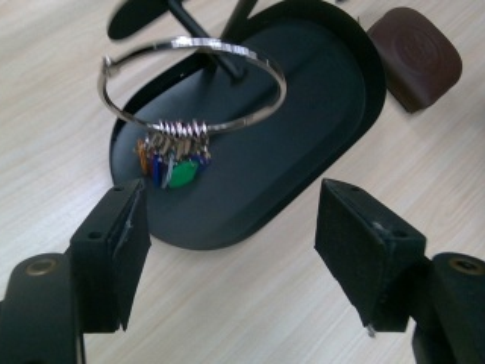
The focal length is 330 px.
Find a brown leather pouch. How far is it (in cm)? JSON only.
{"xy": [419, 53], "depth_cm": 34.5}
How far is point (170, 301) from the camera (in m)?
0.272
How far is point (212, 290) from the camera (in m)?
0.281
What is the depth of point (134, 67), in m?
0.303
